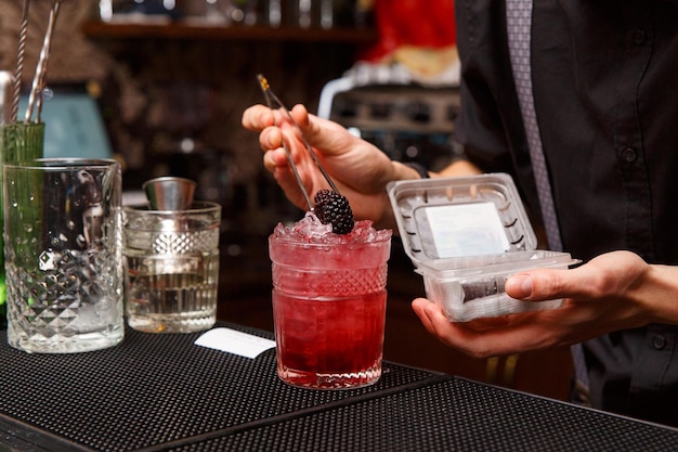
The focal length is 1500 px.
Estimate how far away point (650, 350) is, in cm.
123.4
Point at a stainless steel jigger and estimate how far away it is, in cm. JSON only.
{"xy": [169, 193], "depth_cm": 115.7}
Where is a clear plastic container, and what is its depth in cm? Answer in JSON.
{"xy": [470, 243], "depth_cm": 114.6}
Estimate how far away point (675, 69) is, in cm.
116.3
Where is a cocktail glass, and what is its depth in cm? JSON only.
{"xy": [329, 306], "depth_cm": 100.7}
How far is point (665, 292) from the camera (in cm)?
110.3
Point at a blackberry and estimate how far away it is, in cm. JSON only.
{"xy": [334, 210], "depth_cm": 100.7}
